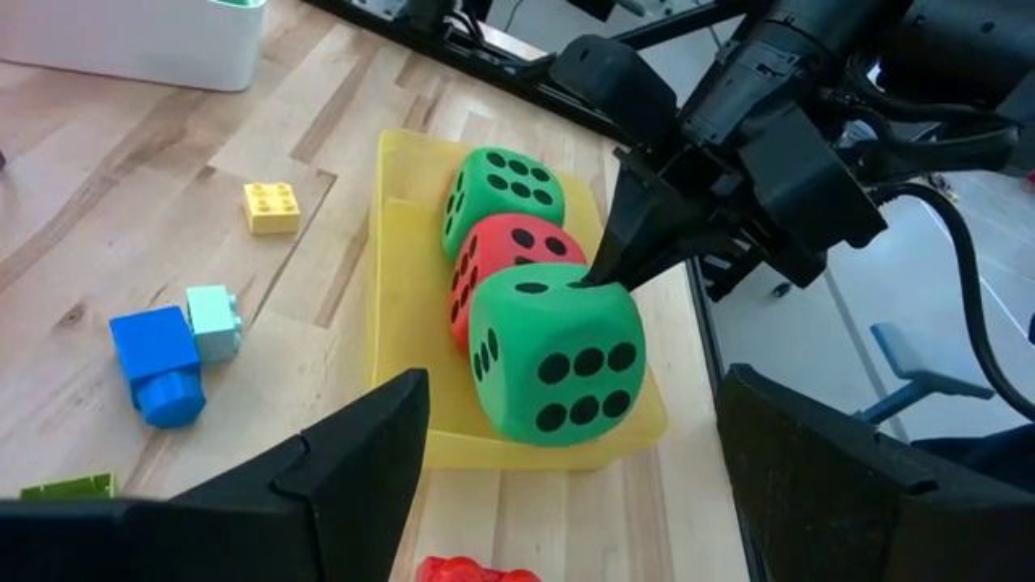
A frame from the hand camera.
Let's figure out how wide the dice located at (x=558, y=356) is. Give it in meters.
Answer: Around 0.10 meters.
The dice located at (x=558, y=356) — depth, in meters?
Answer: Around 0.27 meters.
